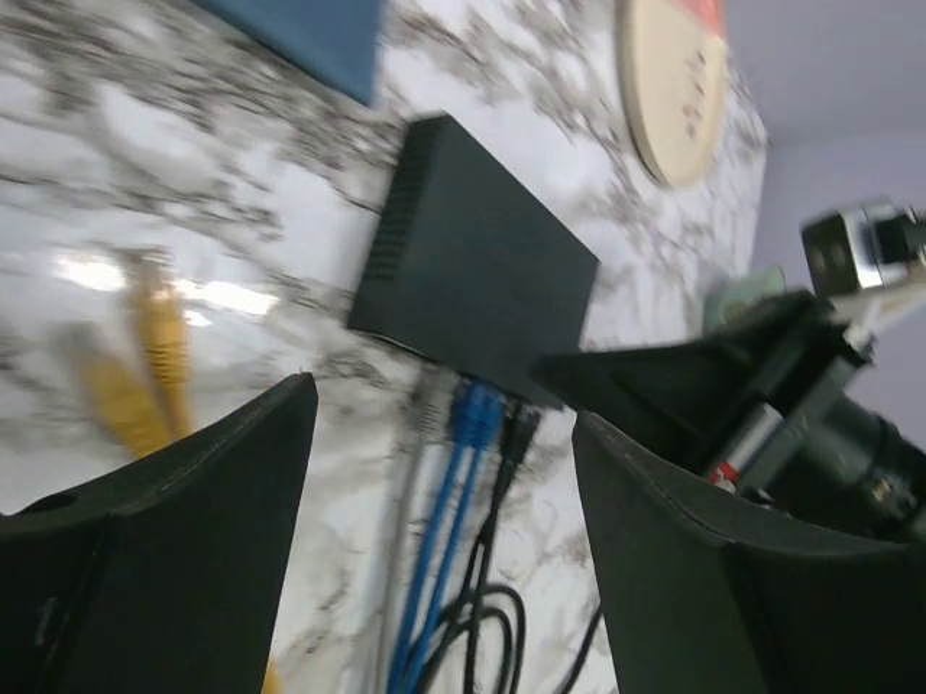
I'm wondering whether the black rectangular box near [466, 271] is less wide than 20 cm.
yes
